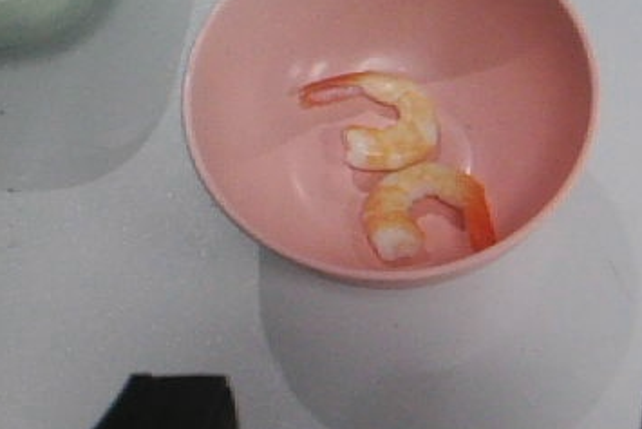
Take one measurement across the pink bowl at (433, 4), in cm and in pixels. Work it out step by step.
Actual size ≈ 13.2 cm
Edges: (185, 104), (595, 104)
Size in pixels = 595 − 185 = 410 px
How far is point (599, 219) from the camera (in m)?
0.333
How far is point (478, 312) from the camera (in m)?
0.319
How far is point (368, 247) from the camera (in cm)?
31.7
